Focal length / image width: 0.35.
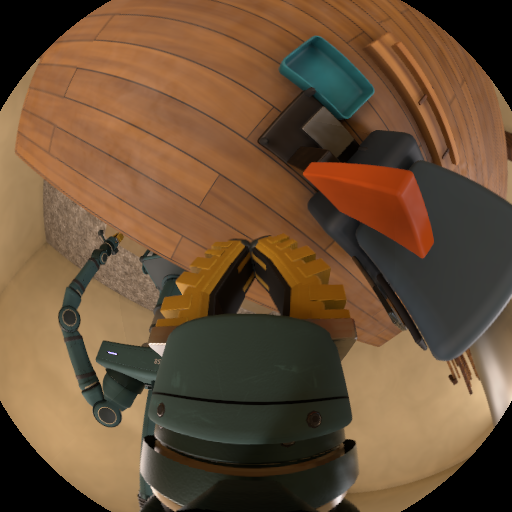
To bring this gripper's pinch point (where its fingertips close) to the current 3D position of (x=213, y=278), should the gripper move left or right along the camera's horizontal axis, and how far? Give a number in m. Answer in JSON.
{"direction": "left", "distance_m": 0.020}

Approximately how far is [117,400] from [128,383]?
87 mm

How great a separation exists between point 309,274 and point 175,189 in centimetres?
23.4

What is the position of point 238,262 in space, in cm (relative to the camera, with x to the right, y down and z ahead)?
(-1.0, 0.4, 10.1)

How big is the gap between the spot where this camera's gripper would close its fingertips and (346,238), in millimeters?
133

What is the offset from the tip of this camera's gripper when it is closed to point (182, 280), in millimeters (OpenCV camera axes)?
(-37, 7, -32)

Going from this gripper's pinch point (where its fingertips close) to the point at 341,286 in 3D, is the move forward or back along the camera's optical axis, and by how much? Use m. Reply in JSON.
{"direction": "back", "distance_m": 0.049}

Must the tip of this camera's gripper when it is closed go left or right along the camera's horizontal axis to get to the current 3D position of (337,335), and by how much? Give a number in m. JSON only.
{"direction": "right", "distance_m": 0.029}

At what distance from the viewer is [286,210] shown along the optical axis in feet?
0.86

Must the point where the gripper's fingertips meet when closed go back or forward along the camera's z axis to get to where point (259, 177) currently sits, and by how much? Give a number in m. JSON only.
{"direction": "forward", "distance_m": 0.112}

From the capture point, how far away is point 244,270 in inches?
4.29

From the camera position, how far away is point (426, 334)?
7.3 centimetres

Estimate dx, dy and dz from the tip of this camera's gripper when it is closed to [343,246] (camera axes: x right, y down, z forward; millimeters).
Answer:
(111, -18, 86)

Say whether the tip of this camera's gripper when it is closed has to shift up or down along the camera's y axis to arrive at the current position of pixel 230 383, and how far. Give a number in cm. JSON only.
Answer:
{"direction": "down", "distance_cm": 2.1}

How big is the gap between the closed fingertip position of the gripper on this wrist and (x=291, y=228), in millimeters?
180

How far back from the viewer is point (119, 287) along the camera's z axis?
1.53 m

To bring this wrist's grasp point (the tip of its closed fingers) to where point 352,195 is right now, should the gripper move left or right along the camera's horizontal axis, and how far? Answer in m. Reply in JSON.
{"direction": "right", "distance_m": 0.051}

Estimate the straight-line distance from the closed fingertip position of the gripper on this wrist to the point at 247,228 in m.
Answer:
0.17

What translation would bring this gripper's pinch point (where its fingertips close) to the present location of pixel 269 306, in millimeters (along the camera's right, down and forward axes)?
(33, 111, 278)

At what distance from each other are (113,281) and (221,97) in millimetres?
2048
